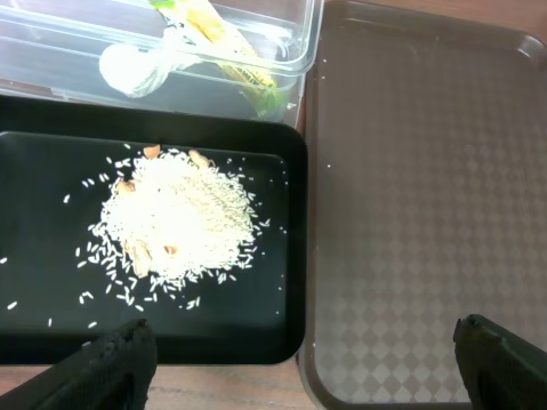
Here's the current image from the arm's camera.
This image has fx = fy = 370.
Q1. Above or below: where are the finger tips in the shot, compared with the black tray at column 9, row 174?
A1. below

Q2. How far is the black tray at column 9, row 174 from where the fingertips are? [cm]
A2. 31.3 cm

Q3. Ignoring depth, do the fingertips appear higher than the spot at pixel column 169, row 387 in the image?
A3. yes

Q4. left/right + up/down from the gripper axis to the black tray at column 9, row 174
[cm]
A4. 23.5 cm to the left and 3.5 cm down

